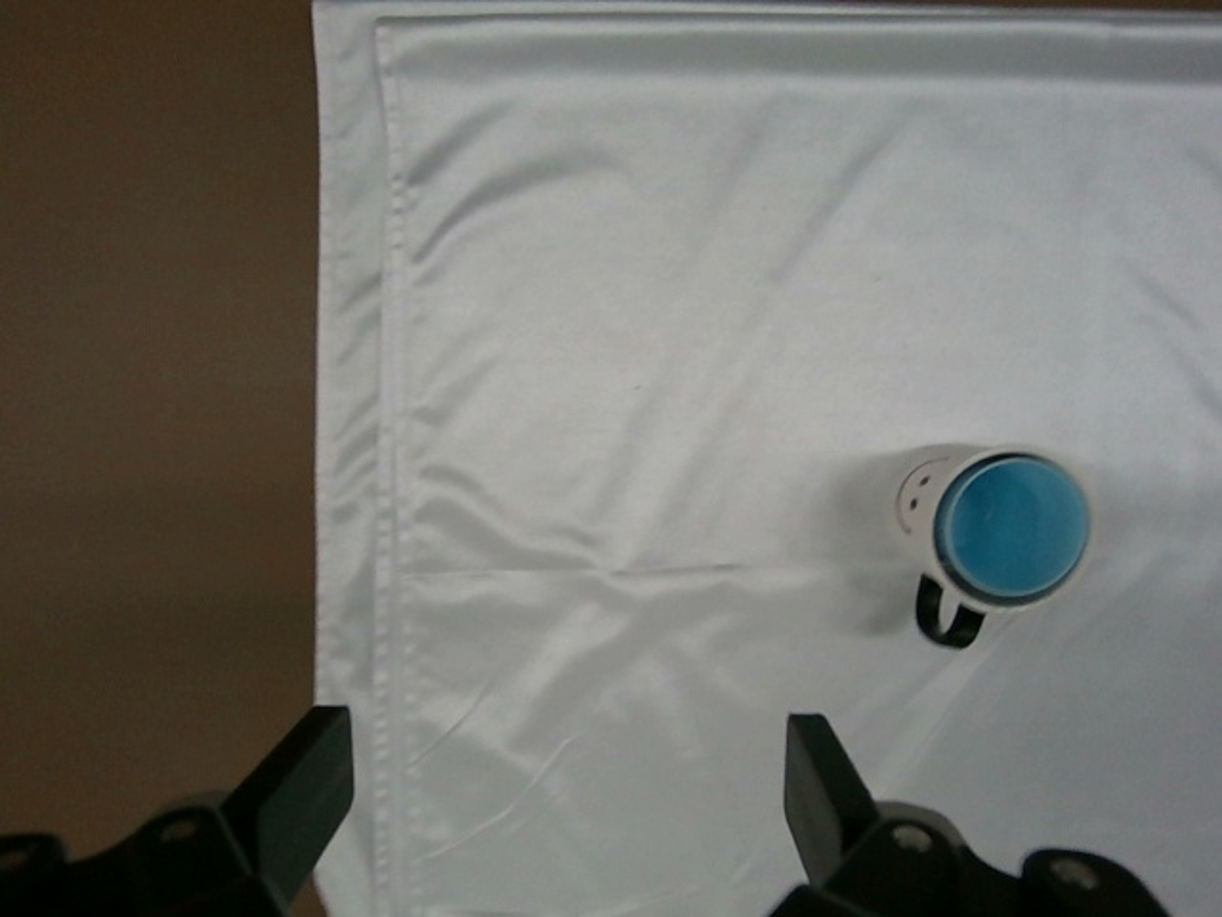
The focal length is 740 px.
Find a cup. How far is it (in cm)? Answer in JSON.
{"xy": [990, 520], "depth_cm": 40.5}
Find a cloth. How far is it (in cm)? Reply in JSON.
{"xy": [669, 266], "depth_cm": 48.1}
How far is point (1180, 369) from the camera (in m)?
0.479
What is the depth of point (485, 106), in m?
0.474
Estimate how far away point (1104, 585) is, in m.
0.492
